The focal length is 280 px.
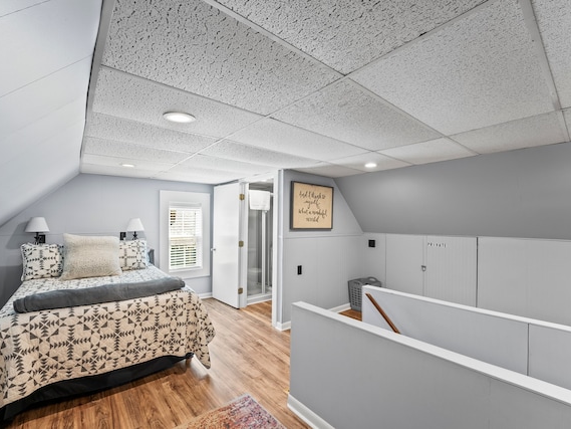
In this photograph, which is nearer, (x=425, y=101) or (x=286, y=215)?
(x=425, y=101)

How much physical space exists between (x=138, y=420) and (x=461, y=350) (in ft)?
7.92

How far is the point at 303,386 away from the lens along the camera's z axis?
6.60 ft

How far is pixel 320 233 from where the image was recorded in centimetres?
409

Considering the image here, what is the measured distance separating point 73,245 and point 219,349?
217 cm

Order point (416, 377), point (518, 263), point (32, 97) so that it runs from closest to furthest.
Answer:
point (32, 97) < point (416, 377) < point (518, 263)

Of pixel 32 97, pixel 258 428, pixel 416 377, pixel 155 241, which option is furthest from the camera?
pixel 155 241

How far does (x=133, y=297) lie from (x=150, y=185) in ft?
8.44

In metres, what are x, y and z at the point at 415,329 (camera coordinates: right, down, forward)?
(1.09, 0.96, 2.32)

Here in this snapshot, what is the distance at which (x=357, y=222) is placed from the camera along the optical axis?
464 centimetres

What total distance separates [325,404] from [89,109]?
2.39 m

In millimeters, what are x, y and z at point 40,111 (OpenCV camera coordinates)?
(-1110, -468, 1236)

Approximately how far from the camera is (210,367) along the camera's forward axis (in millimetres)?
2612

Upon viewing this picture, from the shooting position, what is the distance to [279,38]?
103cm

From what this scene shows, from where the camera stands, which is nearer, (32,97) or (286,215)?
(32,97)

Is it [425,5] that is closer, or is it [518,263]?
[425,5]

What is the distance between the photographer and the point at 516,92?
1434mm

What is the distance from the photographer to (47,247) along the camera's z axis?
3333mm

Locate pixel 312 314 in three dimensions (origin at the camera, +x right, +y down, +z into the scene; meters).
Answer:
(0.19, 0.71, 1.95)

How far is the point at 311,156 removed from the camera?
9.44 feet

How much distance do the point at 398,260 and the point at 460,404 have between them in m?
3.16

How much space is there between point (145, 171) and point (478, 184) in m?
4.12

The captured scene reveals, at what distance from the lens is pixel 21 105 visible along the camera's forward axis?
1.07m
